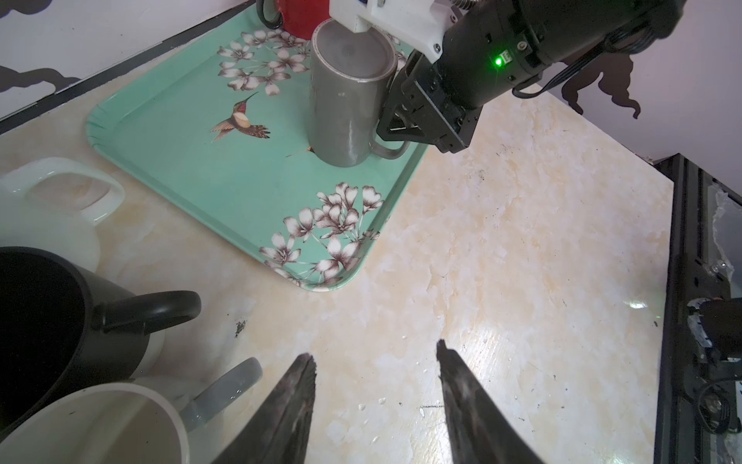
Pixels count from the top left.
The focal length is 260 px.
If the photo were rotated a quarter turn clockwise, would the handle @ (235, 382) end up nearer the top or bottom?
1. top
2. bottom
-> 1
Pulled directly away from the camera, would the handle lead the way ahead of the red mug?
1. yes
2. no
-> 2
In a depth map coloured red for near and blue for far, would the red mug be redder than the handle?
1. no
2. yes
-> 1
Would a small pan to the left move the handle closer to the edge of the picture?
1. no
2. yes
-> 1
